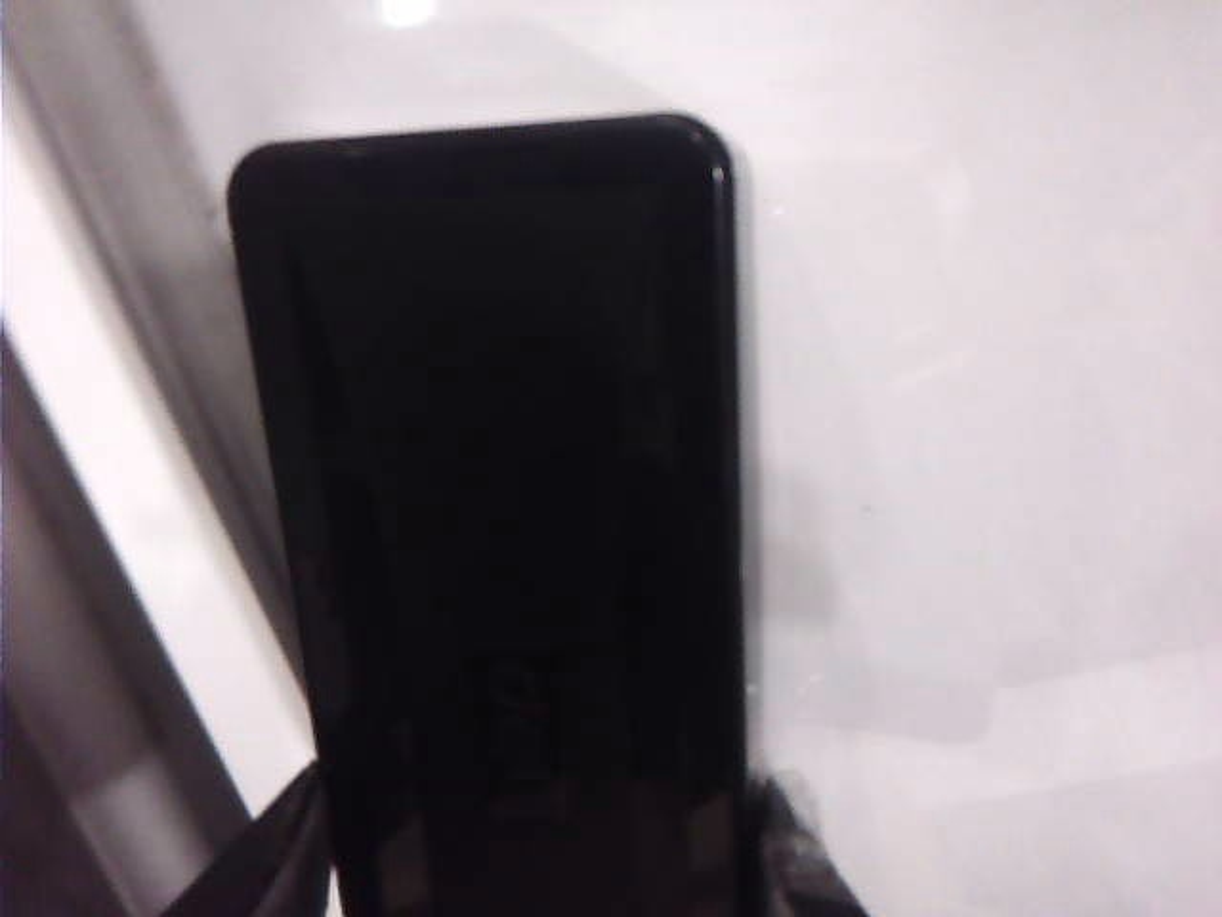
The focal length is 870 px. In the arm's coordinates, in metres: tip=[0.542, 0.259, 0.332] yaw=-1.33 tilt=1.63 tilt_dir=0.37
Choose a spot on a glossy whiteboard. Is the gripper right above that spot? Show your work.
Glossy whiteboard: pixel (995, 344)
Going straight down, the gripper lands at: (349, 865)
Error right in the picture ≈ -0.018 m, after correcting for the viewing angle (in raw pixels, the point is right of the landing spot)
Error up in the picture ≈ 0.024 m
Picture right, in the arm's axes = (cos(yaw), sin(yaw)) = (cos(-1.33), sin(-1.33)) = (0.238, -0.971)
Picture up, in the arm's axes = (-sin(yaw), cos(yaw)) = (0.971, 0.238)
Move = error right × picture right + error up × picture up = -0.018 × (0.238, -0.971) + 0.024 × (0.971, 0.238) = (0.019, 0.023) m
New position = tip + move = (0.542, 0.259) + (0.019, 0.023) = (0.561, 0.282) m
Distance to move = √(0.019² + 0.023²) = 0.030 m
Lined up (within 0.02 m)? 0.030 ≥ 0.02, so no
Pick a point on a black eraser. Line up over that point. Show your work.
Black eraser: pixel (506, 514)
Going straight down, the gripper lands at: (349, 865)
Error right in the picture ≈ -0.026 m, after correcting for the viewing angle (in raw pixels, the point is right of the landing spot)
Error up in the picture ≈ 0.016 m
Picture right, in the arm's axes = (cos(yaw), sin(yaw)) = (cos(-1.33), sin(-1.33)) = (0.238, -0.971)
Picture up, in the arm's axes = (-sin(yaw), cos(yaw)) = (0.971, 0.238)
Move = error right × picture right + error up × picture up = -0.026 × (0.238, -0.971) + 0.016 × (0.971, 0.238) = (0.009, 0.029) m
New position = tip + move = (0.542, 0.259) + (0.009, 0.029) = (0.551, 0.288) m
Distance to move = √(0.009² + 0.029²) = 0.030 m
Lined up before moving (within 0.02 m)? 0.030 ≥ 0.02, so no
